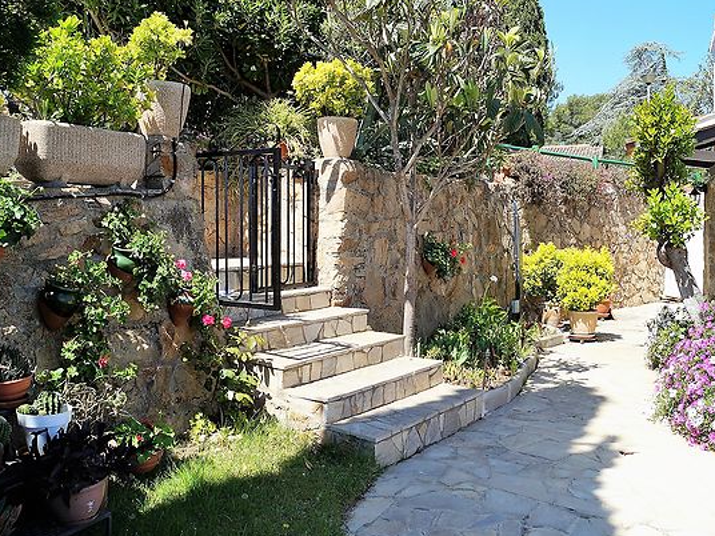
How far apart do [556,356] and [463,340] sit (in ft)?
7.99

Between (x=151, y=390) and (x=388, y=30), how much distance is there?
12.3ft

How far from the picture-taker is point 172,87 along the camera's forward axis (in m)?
4.55

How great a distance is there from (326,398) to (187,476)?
1.24 metres

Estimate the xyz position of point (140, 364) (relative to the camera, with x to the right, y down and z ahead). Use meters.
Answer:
(-1.40, 0.62, 4.32)

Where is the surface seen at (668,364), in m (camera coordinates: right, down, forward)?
(2.89, 0.90, 6.35)

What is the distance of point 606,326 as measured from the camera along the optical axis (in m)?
11.5

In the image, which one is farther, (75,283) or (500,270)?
(500,270)

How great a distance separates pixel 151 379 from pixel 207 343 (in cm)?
51

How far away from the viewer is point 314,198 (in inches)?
266

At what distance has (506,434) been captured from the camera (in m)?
5.56

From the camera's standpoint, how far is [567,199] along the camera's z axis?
494 inches

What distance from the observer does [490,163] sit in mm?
8826

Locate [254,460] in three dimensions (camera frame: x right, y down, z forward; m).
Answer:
(-0.65, 1.22, 4.25)

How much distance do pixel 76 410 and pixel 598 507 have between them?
10.0ft

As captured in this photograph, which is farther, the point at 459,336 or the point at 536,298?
the point at 536,298

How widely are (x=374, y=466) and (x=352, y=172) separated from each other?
3.13 m

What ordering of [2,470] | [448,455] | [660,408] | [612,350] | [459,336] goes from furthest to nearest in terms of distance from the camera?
1. [612,350]
2. [459,336]
3. [660,408]
4. [448,455]
5. [2,470]

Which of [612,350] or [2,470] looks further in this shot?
[612,350]

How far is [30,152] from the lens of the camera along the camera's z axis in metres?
3.80

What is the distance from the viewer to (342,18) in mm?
5739

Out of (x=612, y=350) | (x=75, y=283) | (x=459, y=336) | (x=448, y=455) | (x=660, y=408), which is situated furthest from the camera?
(x=612, y=350)

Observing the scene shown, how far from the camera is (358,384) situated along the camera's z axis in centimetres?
531
